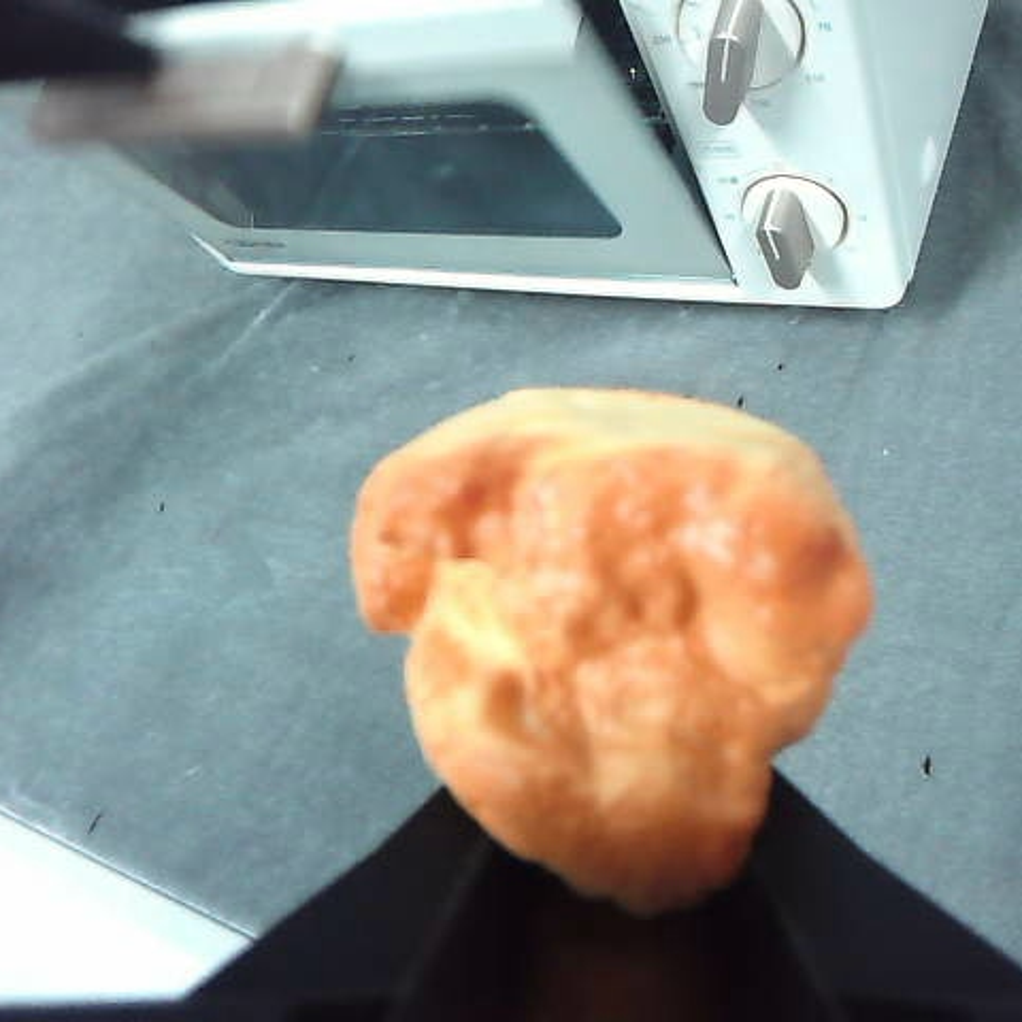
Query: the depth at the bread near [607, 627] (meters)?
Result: 0.079 meters
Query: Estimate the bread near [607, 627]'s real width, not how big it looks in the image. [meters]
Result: 0.045 meters
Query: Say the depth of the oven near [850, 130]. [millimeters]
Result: 291 millimeters
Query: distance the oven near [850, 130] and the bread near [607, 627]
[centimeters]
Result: 25.6 centimeters
